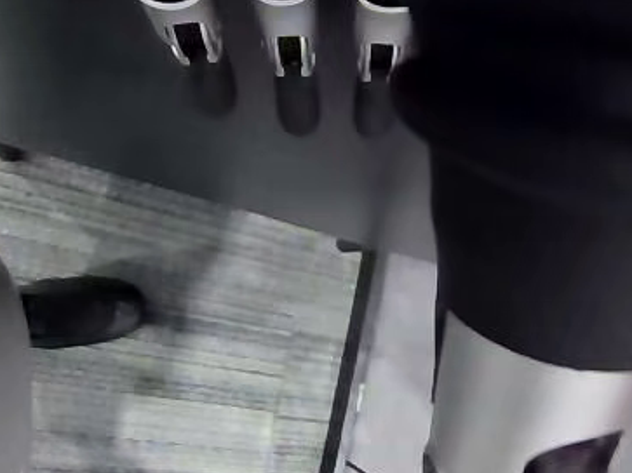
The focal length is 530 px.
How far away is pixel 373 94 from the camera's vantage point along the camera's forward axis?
163 mm

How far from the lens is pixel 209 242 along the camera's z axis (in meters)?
0.700

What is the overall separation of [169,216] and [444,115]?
0.655 metres

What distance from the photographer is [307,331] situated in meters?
0.740

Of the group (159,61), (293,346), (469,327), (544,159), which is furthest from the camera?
(293,346)

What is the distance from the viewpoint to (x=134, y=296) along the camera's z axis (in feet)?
2.137

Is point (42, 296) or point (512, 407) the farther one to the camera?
point (42, 296)

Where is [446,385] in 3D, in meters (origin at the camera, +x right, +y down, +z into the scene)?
(0.022, 0.024, 0.086)

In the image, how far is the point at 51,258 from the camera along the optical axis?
2.089 ft

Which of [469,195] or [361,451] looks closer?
[469,195]

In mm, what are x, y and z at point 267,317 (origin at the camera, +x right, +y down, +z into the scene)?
(-61, 105, 722)

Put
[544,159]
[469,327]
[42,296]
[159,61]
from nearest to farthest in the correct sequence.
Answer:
[544,159] → [469,327] → [159,61] → [42,296]

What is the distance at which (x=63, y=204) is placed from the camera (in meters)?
0.643

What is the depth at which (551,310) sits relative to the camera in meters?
0.062

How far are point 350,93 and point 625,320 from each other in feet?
0.426

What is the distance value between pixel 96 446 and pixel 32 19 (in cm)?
58.0

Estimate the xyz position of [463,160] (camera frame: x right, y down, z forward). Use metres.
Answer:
(0.017, -0.009, 0.060)

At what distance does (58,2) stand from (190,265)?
1.781 ft

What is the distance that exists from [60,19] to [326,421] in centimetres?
66.1

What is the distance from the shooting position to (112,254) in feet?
2.165

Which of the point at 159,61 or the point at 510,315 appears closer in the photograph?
the point at 510,315

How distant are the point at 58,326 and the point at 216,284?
179 mm

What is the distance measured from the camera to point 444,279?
0.080 meters
